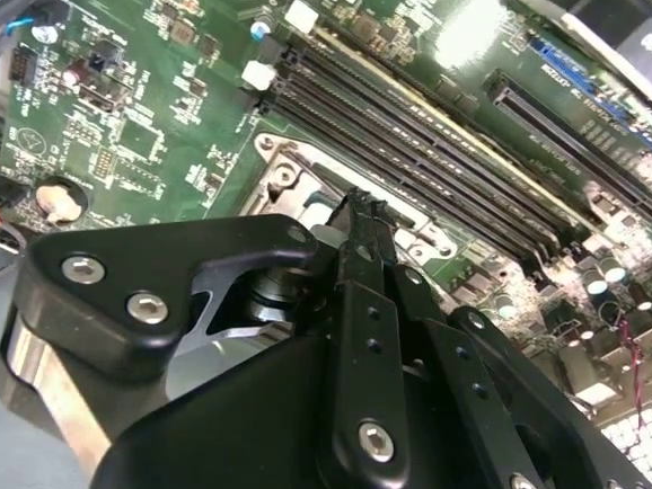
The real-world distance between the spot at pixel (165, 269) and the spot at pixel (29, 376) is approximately 2.7 cm.
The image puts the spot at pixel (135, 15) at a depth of 15.5 cm.
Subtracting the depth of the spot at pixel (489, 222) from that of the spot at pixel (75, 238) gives -11.9 cm.
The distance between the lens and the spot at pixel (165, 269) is 8.0 cm.
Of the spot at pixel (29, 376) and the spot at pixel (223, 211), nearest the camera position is the spot at pixel (29, 376).
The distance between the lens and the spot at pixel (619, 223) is 18.8 cm.
